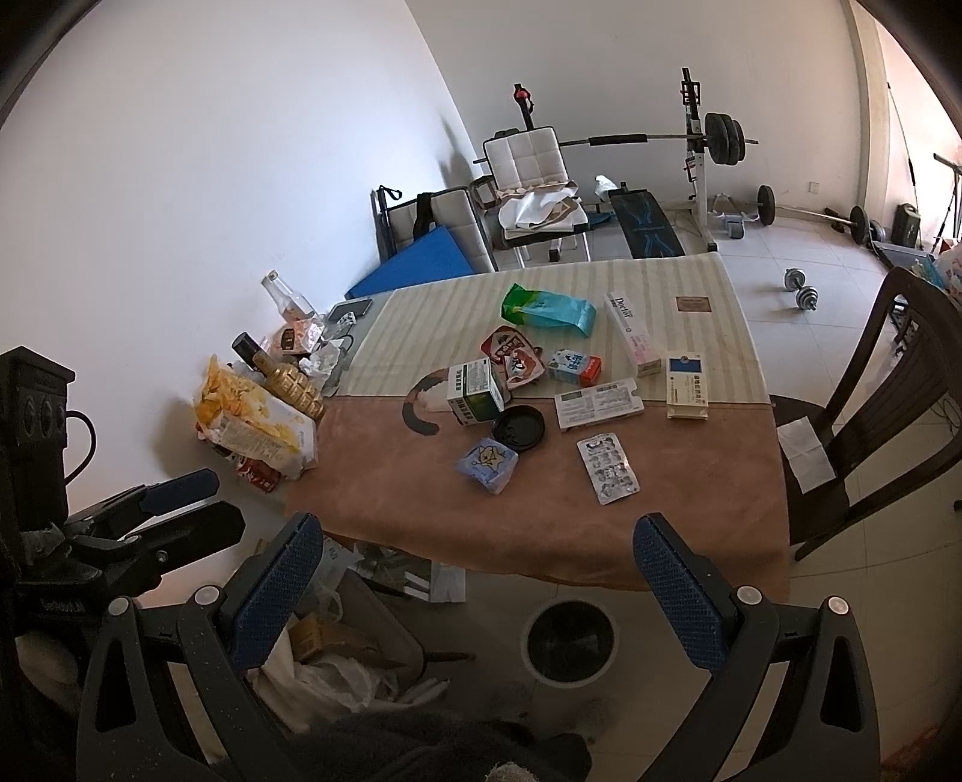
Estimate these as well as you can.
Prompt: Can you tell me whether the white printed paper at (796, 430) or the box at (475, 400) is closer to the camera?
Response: The box.

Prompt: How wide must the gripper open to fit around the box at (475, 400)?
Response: 0.089 m, roughly.

